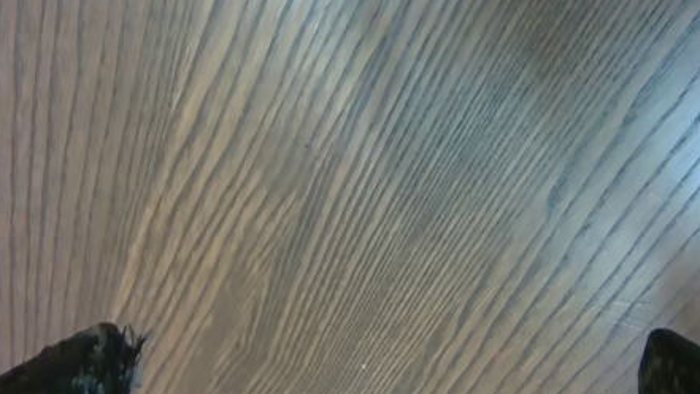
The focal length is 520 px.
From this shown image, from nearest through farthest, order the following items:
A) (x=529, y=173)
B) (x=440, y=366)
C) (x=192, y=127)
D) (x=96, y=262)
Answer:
(x=529, y=173) → (x=192, y=127) → (x=440, y=366) → (x=96, y=262)

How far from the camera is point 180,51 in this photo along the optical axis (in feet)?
0.743

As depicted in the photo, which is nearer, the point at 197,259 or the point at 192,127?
the point at 192,127

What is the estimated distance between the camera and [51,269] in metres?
0.312

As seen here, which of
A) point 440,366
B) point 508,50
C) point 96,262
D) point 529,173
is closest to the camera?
point 508,50

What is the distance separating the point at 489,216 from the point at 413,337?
3.30 inches

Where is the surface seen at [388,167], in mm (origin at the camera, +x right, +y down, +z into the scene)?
(18, -13, 230)

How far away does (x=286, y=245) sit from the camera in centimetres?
26.4

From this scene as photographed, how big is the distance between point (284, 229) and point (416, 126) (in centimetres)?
8.7

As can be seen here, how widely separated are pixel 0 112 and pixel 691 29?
1.019 feet

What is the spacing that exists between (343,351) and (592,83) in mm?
190

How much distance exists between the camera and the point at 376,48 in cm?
20.5

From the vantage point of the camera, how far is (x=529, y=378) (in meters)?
0.270

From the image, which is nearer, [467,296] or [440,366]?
[467,296]

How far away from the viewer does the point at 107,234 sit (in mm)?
288

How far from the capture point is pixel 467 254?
0.242 meters

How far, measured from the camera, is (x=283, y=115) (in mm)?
230

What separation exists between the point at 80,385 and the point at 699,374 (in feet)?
0.312

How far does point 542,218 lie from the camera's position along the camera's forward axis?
22.4 cm

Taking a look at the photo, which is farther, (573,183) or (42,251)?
(42,251)

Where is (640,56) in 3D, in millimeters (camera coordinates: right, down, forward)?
(109, -53, 182)

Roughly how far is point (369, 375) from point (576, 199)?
153mm

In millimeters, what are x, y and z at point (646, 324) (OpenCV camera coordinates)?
(142, 61, 237)
